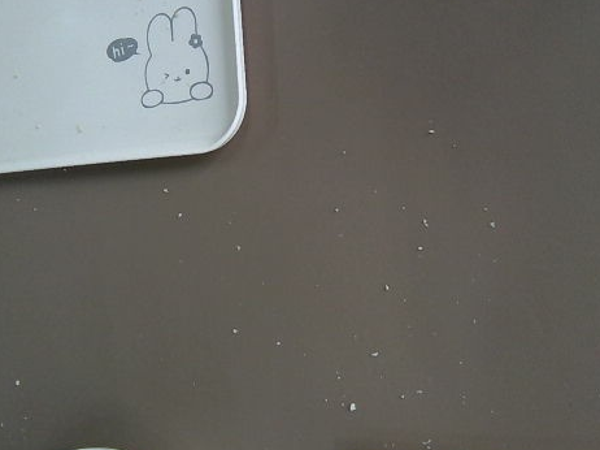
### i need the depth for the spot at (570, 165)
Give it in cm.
About 30.0 cm from the camera.

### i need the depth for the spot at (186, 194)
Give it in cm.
About 40.8 cm from the camera.

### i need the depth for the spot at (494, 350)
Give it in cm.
About 32.5 cm from the camera.

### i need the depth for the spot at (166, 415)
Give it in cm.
About 43.1 cm from the camera.

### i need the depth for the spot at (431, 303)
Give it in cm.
About 33.9 cm from the camera.

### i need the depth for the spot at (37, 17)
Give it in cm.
About 45.6 cm from the camera.

